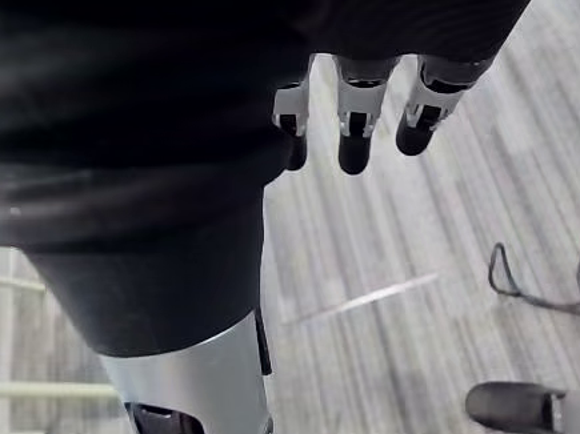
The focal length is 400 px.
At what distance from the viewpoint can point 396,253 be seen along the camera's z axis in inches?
27.25

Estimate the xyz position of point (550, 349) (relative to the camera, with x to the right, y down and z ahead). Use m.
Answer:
(0.363, 0.185, 0.532)

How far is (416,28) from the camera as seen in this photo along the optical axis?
3.56 inches

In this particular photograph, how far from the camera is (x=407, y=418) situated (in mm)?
593

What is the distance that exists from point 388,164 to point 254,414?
0.71 metres

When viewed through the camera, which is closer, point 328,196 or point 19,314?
point 328,196

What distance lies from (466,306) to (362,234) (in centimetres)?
22.0

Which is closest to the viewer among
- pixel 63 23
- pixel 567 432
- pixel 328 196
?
pixel 63 23

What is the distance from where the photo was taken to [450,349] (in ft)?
1.96

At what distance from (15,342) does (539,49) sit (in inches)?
59.23

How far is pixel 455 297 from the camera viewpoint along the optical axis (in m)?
0.62

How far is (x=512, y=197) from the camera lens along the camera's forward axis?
0.63m

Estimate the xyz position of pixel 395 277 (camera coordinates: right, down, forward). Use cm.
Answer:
(18.2, 10.4, 67.8)

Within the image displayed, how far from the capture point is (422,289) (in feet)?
2.13

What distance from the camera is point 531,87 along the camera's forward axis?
2.205ft

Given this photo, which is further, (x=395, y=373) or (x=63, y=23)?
(x=395, y=373)

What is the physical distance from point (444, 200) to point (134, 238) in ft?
2.27

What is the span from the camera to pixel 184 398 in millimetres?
73

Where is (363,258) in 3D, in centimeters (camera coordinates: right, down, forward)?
(13.4, 7.7, 72.0)

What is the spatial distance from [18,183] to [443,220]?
0.68 meters

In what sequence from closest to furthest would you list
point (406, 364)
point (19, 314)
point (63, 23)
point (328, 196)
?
point (63, 23), point (406, 364), point (328, 196), point (19, 314)

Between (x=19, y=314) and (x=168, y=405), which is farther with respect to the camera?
(x=19, y=314)
